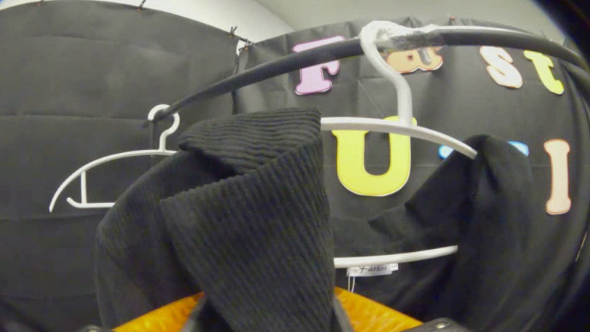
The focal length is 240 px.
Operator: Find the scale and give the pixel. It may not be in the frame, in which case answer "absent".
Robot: absent
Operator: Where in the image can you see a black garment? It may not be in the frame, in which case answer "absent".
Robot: x=265, y=253
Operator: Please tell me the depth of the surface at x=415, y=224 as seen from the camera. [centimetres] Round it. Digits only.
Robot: 20
